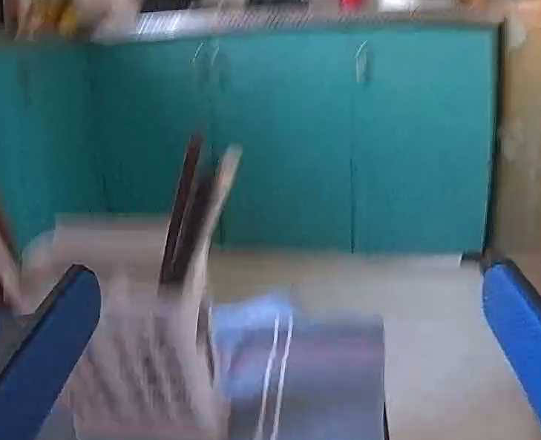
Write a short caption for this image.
Blurry gripper view of a utensil holder in a kitchen
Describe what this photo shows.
This is a blurry view from a gripper, with a blue finger at each side of the frame. A pale container with long, thin sticks or utensils standing in it is on the left, beside a blue and grey item with light stripes. Behind them are a pale floor and a row of cabinets under a cluttered counter.
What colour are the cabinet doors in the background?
The cabinet doors are teal.
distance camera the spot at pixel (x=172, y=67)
1.32 meters.
